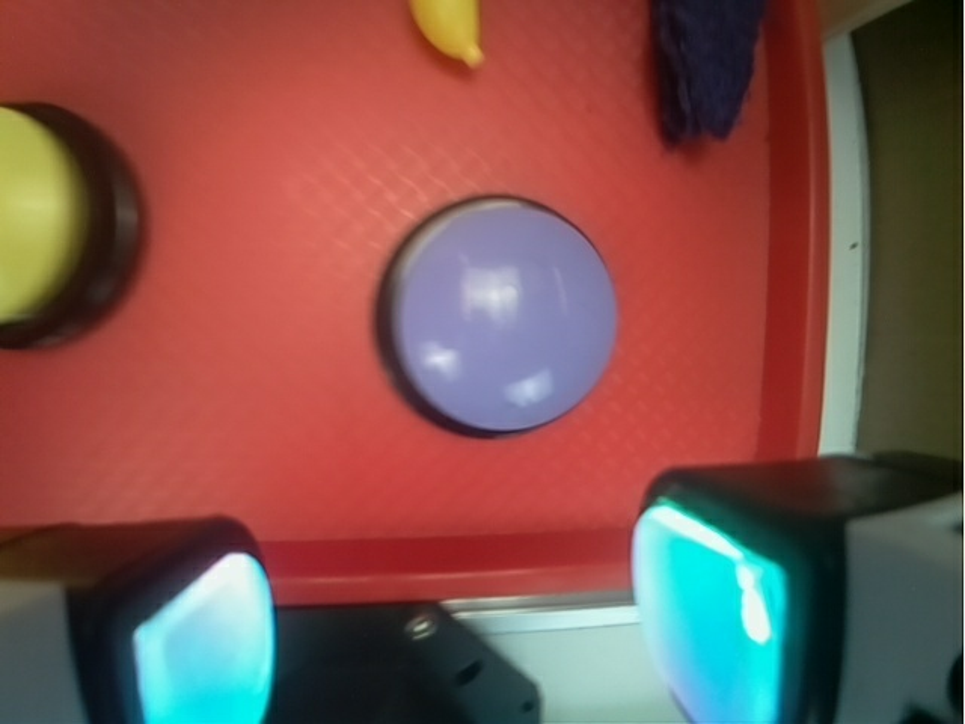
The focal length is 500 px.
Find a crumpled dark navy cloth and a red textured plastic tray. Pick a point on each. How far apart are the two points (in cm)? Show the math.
Crumpled dark navy cloth: at (706, 70), depth ≈ 17.0 cm
Red textured plastic tray: at (270, 347), depth ≈ 18.0 cm
Difference across the image ≈ 18.6 cm
Depth difference = 18.0 - 17.0 = 1.0 cm
Distance = √(difference across the image² + depth difference²) = √(18.6² + 1.0²) = 18.6 cm
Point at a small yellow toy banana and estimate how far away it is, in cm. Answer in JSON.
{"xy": [450, 29], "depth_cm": 16.2}
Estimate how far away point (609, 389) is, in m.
0.198
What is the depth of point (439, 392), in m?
0.156
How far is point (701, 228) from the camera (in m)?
0.196
